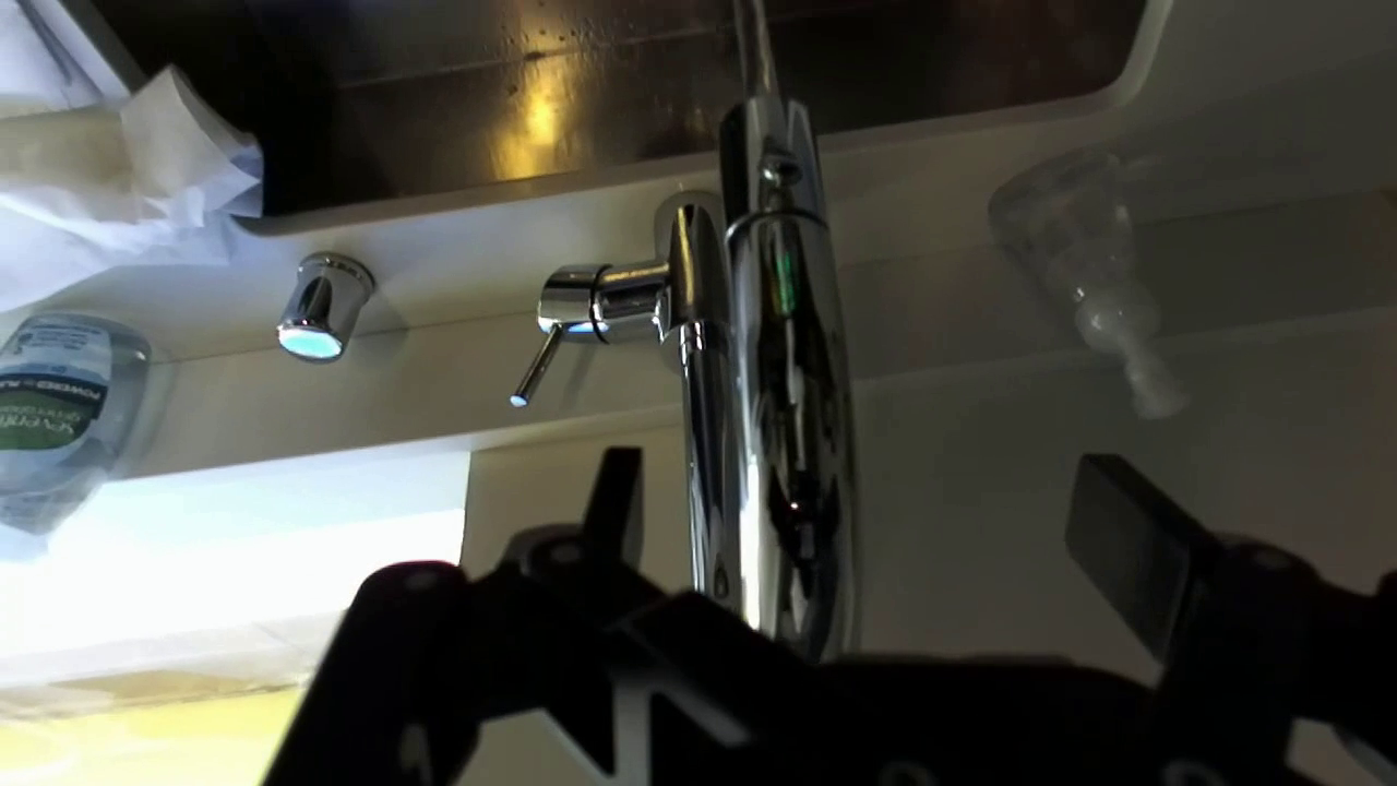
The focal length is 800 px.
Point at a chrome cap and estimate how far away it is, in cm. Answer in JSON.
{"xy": [326, 306], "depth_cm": 51.1}
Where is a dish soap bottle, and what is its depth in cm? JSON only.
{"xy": [60, 393], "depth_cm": 51.0}
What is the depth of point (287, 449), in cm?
53.5
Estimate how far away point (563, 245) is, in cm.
53.5
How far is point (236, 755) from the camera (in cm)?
115.9
